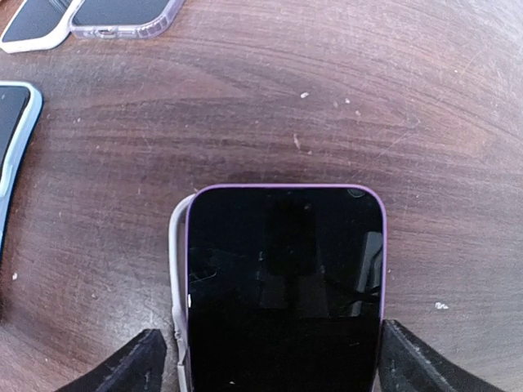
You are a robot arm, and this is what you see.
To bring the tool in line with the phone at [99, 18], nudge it left.
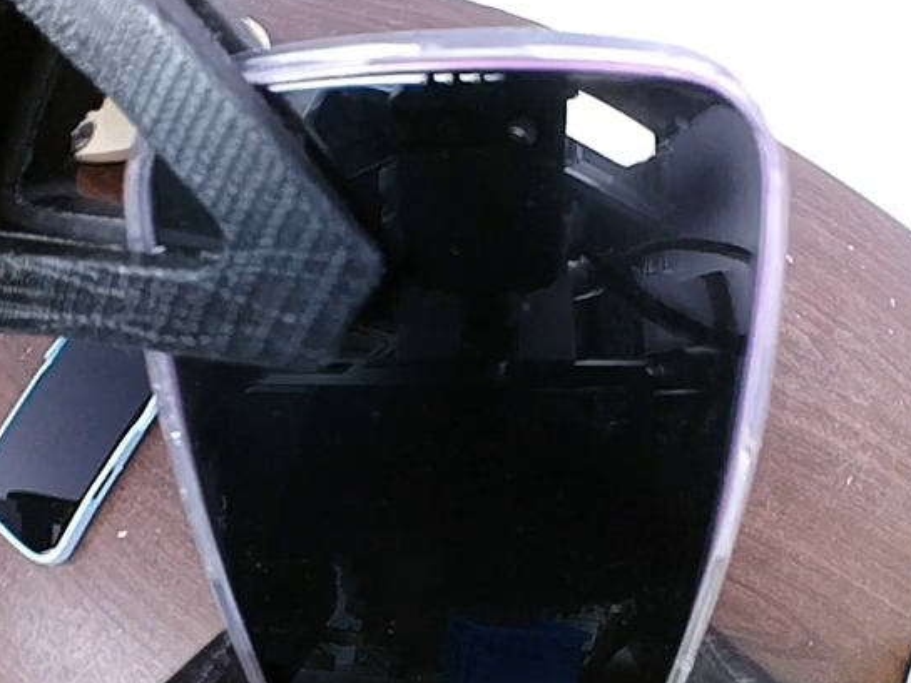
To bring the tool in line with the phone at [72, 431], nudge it left.
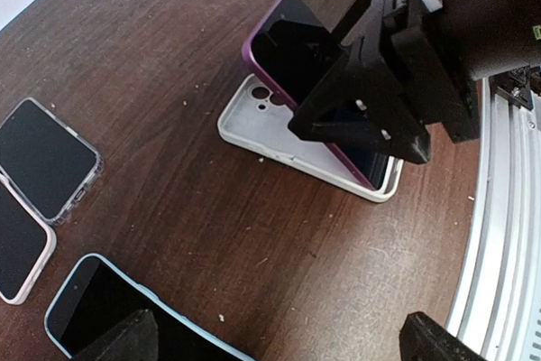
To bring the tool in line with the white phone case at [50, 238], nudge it left.
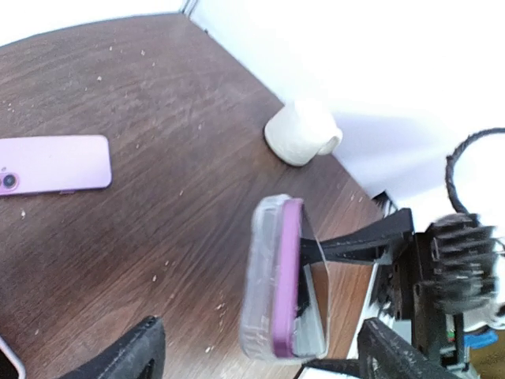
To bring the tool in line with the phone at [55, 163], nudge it left.
